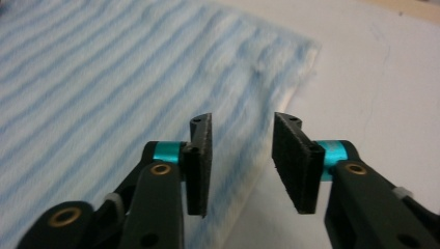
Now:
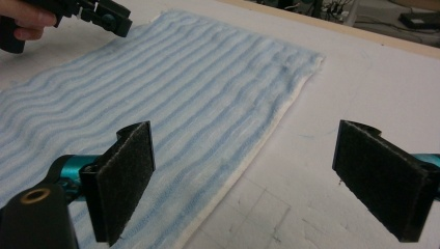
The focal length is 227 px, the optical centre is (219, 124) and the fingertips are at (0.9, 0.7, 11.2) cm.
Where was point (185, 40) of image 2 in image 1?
[97, 22]
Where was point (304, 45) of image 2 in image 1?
[287, 22]
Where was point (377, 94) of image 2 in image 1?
[402, 111]
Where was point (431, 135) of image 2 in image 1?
out of view
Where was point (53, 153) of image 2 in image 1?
out of view
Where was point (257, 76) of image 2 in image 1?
[214, 91]
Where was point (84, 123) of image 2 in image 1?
out of view
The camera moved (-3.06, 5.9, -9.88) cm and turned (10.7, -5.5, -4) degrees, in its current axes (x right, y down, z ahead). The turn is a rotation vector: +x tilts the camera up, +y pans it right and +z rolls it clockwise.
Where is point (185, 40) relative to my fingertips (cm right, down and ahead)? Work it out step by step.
Same point in image 1: (97, 22)
Lens distortion: small
With the camera's turn undone = (97, 22) rotated by (-10.7, 5.5, 4) degrees = (136, 66)
Shift in x = 136 - 185 = -49 px
Pixels from centre = 136 - 219 = -83 px
Depth = (focal length * move right - pixels from centre * move ahead) / shift = (227 * (-3.06) - (-83) * (-9.88)) / (-49) = (-694.62 - 820.04) / (-49) = -1514.66 / (-49) = 30.9 cm
Right of the camera = (x - centre x) * depth / focal length = (185 - 219) * 30.9 / 227 = -4.6 cm
Down from the camera = (y - centre y) * depth / focal length = (40 - 124) * 30.9 / 227 = -11.4 cm
Offset = (right, down, depth) - fingertips = (-4.6, -11.4, 30.9) - (0.9, 0.7, 11.2) = (-5.5, -12.1, 19.7) cm
Is that point where the fingertips would close? no
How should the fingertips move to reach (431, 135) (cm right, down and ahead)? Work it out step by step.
Same point in image 1: out of view, so can't triangulate
Depth by eye ≈ 18.6 cm
Right of the camera ≈ 17.6 cm
Down from the camera ≈ 0.9 cm
Offset = (right, down, depth) - fingertips = (17.6, 0.9, 18.6) - (0.9, 0.7, 11.2) = (16.7, 0.2, 7.4) cm
Is that point where the fingertips would close? no
